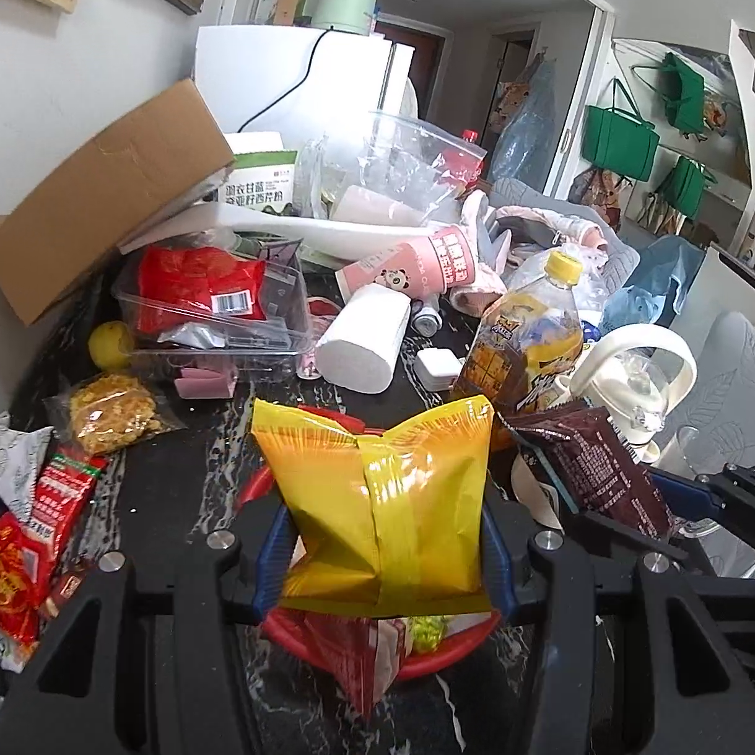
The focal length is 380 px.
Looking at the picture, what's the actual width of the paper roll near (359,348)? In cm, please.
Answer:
About 7.4 cm across.
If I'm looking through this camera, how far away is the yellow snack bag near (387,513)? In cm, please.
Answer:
Somewhere near 8.5 cm.
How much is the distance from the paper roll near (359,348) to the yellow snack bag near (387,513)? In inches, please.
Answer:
Close to 11.2 in.
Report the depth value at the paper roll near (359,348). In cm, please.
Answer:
Close to 36.4 cm.
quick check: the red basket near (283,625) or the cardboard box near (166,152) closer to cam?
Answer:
the red basket
